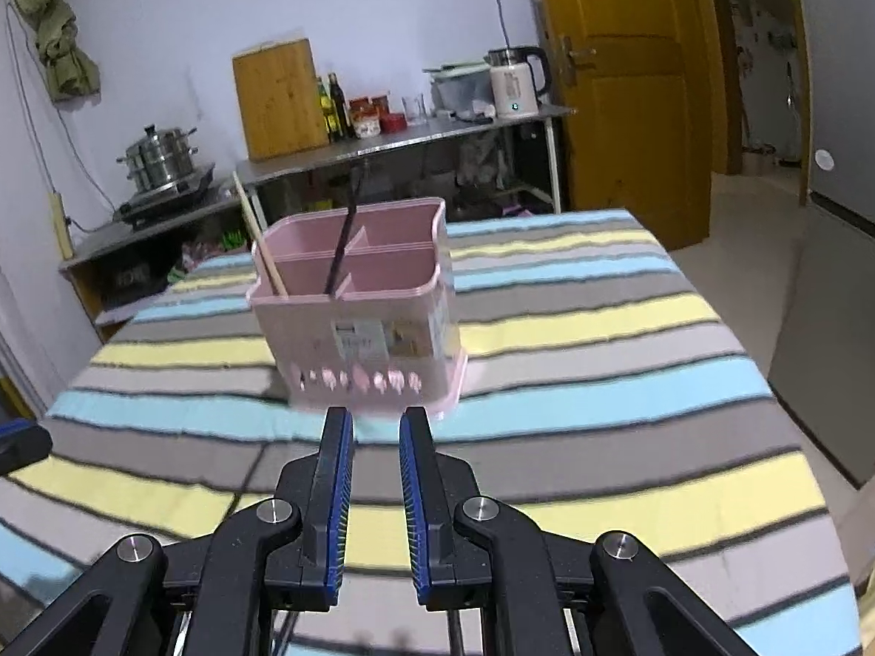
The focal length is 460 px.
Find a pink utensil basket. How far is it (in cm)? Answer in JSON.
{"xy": [376, 347], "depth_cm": 31.9}
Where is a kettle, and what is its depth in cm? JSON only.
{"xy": [512, 80], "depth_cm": 126.7}
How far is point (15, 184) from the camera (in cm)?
109.9
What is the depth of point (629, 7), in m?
1.24
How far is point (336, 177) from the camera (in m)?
1.68
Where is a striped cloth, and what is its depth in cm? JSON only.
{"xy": [611, 407], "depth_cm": 28.8}
